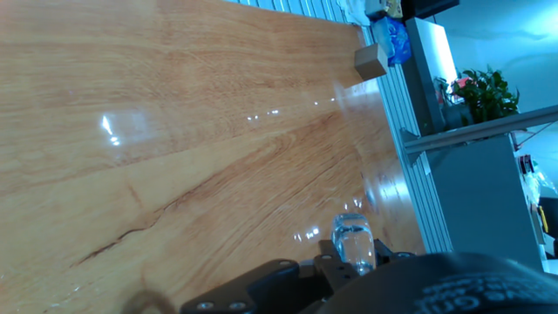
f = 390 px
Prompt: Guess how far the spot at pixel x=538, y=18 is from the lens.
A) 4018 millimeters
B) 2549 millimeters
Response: B) 2549 millimeters

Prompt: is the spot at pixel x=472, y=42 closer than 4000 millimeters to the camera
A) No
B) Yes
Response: B) Yes

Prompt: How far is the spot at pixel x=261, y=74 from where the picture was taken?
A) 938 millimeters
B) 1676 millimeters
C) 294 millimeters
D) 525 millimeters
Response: D) 525 millimeters

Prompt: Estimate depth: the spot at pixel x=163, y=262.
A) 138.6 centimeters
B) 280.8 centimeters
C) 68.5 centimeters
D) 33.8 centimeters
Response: D) 33.8 centimeters

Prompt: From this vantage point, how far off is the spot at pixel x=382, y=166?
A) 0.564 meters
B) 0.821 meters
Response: B) 0.821 meters

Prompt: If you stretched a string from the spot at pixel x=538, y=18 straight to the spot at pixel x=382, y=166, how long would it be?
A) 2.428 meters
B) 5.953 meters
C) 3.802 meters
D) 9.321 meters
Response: A) 2.428 meters

